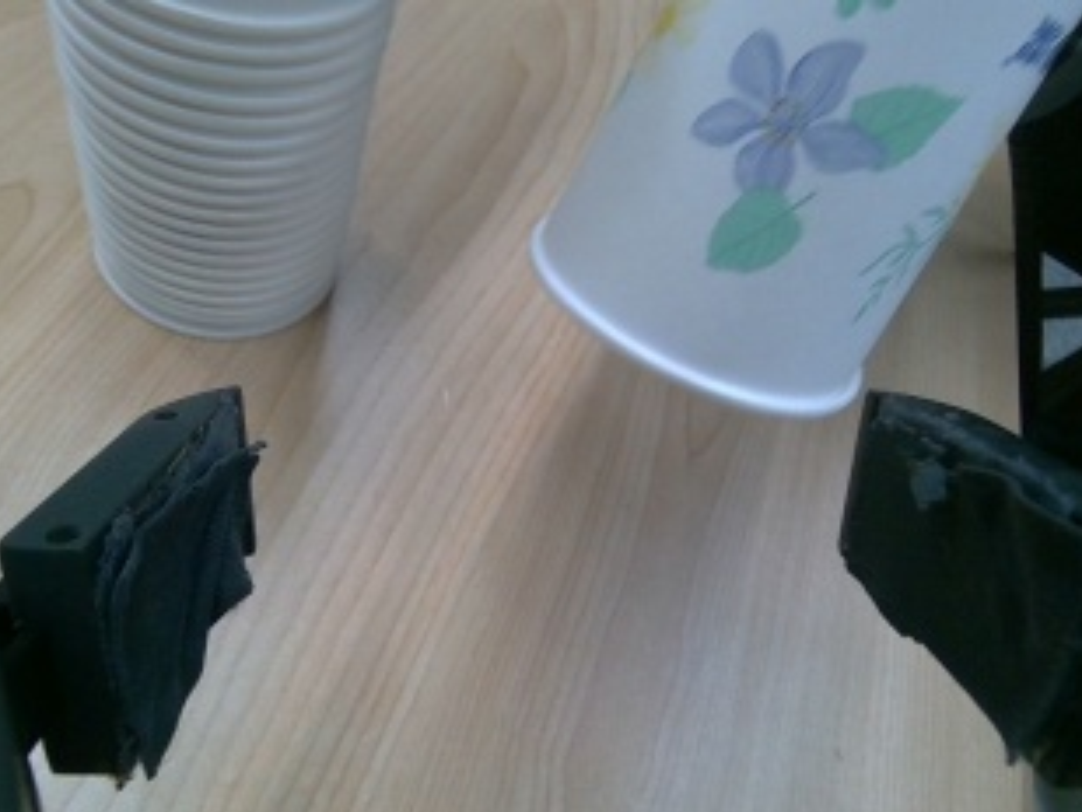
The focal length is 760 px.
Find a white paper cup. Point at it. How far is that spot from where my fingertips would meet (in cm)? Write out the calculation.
Where the fingertips would meet: at (540, 433), depth ≈ 11.2 cm
White paper cup: at (810, 117), depth ≈ 10.6 cm
Forward = object depth − fingertip depth = 10.6 − 11.2 = -0.6 cm
Right of the fingertips ≈ 3.8 cm
Down from the fingertips ≈ -4.5 cm
Total distance = √(forward² + right² + down²) = √((-0.6)² + 3.8² + (-4.5)²) = 5.9 cm
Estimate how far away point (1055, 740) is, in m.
0.063
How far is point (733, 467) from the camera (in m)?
0.249
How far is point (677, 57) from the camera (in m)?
0.116
